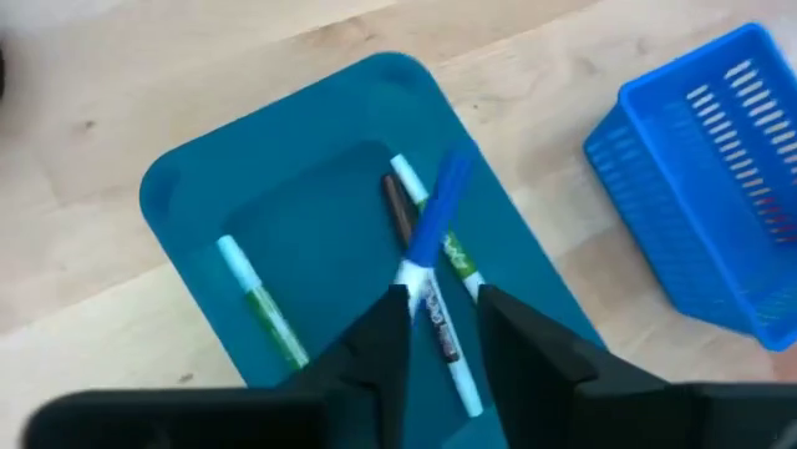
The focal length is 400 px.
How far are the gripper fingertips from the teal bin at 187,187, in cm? About 11.2 centimetres.
